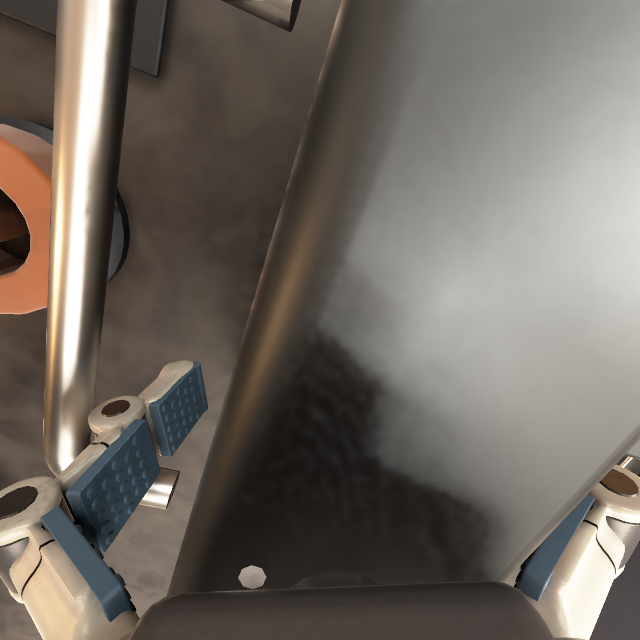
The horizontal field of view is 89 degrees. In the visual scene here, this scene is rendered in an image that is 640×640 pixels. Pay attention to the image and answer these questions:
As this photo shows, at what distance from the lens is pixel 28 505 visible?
0.231 ft

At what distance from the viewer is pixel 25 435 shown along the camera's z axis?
0.29m

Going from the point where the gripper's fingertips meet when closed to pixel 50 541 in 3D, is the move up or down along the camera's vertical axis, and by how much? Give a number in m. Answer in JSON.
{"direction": "down", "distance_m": 0.020}

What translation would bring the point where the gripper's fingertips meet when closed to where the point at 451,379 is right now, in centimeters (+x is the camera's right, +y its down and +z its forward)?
(1.7, -1.7, -9.9)

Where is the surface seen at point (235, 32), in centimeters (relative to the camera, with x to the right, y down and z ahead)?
(-4.7, -16.0, 18.1)

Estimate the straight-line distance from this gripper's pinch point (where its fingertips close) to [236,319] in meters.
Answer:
0.13

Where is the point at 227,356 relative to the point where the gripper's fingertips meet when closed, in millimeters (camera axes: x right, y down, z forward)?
(-73, 6, 125)

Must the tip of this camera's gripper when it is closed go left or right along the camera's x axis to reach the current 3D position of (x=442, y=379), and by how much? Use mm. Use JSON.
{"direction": "right", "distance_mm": 16}

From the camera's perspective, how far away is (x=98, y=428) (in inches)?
3.71

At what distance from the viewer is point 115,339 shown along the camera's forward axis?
254 mm

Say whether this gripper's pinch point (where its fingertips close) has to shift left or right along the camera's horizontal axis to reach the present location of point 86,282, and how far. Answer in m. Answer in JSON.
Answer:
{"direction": "left", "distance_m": 0.055}

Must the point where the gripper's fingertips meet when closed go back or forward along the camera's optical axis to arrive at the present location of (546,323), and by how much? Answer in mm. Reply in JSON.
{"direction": "back", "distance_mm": 102}

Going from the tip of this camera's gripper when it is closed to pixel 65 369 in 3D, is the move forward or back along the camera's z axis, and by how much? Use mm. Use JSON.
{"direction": "back", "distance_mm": 52}

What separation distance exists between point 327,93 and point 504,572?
7.5 cm

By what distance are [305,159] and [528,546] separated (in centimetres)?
6.7

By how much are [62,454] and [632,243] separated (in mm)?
136

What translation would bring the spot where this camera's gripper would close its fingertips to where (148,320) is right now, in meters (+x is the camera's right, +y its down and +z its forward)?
(-0.129, -0.023, 0.110)

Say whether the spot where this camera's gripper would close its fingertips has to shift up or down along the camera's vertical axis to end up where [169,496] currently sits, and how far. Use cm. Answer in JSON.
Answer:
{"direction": "down", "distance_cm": 3.5}

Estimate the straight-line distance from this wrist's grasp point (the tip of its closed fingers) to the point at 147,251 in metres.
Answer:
0.17

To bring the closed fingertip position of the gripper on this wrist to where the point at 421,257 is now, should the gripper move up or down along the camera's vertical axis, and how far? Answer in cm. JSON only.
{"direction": "up", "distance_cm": 3.0}
